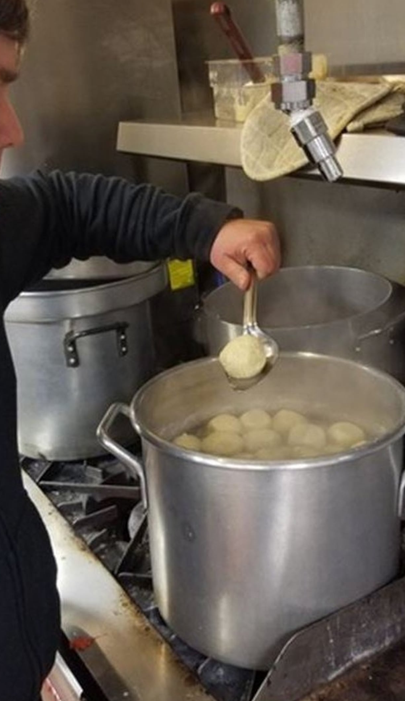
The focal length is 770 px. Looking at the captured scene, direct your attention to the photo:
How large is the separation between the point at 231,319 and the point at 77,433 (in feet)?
1.05

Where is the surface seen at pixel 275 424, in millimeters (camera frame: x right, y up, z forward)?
(93, -94, 988)

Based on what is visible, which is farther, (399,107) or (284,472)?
(399,107)

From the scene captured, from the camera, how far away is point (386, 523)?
0.82 metres

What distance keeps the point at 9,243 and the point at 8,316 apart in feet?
0.75

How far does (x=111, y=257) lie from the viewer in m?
1.16

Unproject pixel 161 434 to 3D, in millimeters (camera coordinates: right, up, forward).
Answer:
(-50, -103, 949)

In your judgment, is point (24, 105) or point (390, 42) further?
point (24, 105)

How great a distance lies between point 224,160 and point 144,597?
1.98ft

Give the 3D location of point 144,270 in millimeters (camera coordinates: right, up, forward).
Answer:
(-98, 134, 1290)

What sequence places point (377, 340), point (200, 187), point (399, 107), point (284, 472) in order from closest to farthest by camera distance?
point (284, 472), point (399, 107), point (377, 340), point (200, 187)

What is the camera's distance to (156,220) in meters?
1.08

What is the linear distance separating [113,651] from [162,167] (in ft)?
3.10

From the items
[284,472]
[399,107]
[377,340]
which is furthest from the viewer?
[377,340]

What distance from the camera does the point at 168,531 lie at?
2.75ft

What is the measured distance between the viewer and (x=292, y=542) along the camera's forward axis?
0.77 m

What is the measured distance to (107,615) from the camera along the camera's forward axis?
0.96 metres

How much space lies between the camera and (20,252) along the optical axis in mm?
1028

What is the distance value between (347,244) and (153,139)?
1.24 ft

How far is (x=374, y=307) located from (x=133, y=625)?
54 centimetres

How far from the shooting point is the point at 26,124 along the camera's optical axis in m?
1.36

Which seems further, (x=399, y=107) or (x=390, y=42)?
(x=390, y=42)

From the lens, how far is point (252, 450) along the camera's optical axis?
929mm
